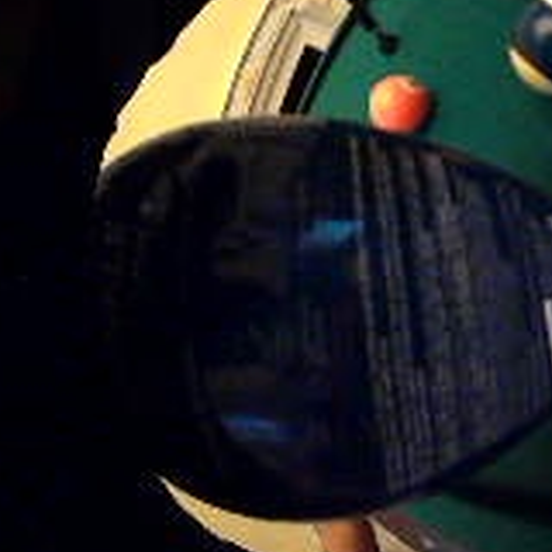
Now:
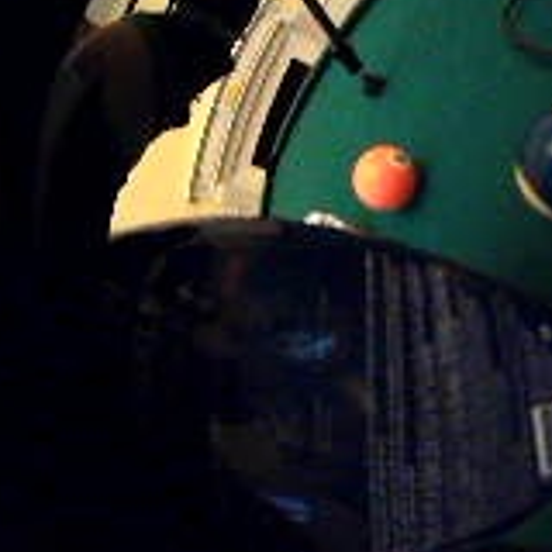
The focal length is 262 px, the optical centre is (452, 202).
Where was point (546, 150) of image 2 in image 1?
[535, 25]
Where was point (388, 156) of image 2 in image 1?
[401, 82]
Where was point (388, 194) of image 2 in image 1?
[402, 116]
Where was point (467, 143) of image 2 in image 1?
[475, 67]
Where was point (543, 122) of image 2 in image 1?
[531, 6]
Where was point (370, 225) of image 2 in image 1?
hidden
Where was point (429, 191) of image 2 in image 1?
[441, 115]
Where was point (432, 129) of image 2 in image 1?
[444, 64]
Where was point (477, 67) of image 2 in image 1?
[484, 6]
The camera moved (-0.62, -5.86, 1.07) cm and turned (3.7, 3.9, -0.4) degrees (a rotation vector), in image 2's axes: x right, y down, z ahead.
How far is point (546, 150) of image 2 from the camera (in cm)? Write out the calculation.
Same point in image 1: (535, 25)
Lens distortion: too large to triangulate
Depth ≈ 10.5 cm
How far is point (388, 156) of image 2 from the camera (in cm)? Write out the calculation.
Same point in image 1: (401, 82)
Lens distortion: too large to triangulate
Depth ≈ 22.4 cm
